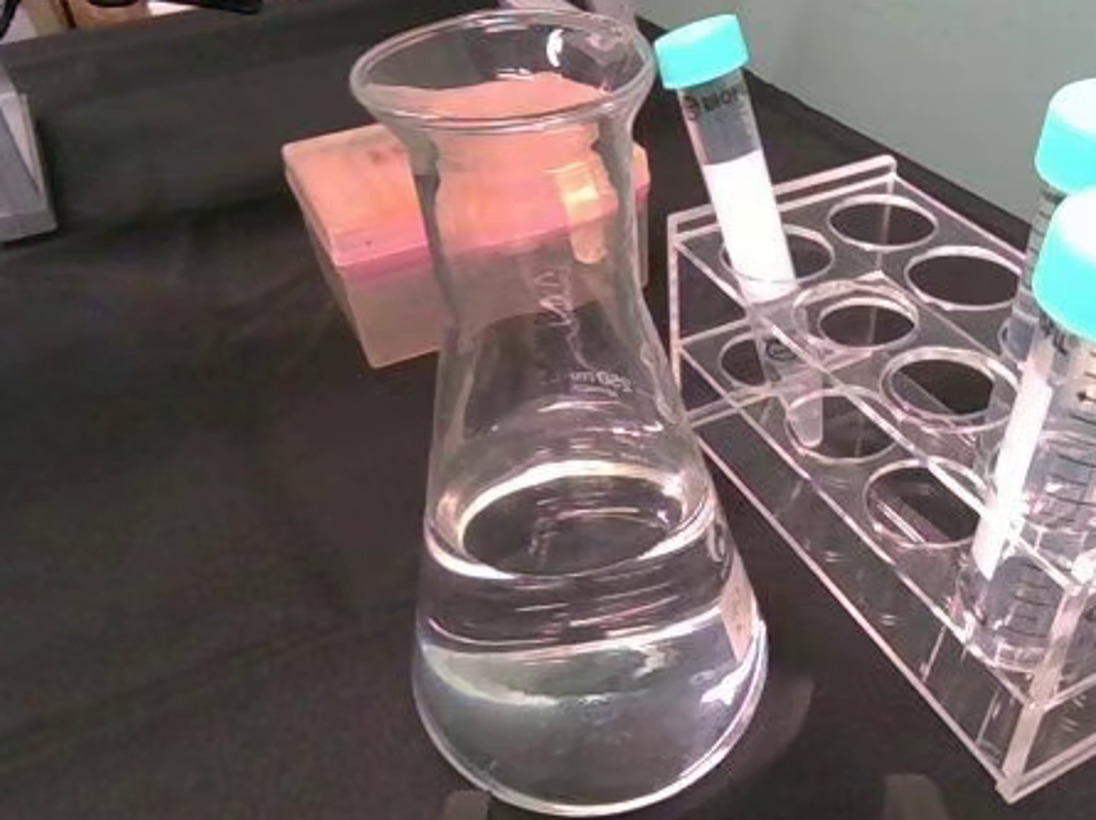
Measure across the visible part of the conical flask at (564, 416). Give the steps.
Real size ≈ 15.7 cm
Edges: (523, 13), (605, 812)
Apparent size = √((605 − 523)² + (812 − 13)²) = 803 px
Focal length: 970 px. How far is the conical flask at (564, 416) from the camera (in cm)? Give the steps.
Depth = focal length × real size / apparent size = 970 × 15.7 / 803 = 19.0 cm
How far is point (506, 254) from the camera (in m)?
0.145
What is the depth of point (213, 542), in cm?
28.4
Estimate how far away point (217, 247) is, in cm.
41.7
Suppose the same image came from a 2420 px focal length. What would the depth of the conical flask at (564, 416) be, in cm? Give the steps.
Depth = focal length × real size / apparent size = 2420 × 15.7 / 803 = 47.3 cm
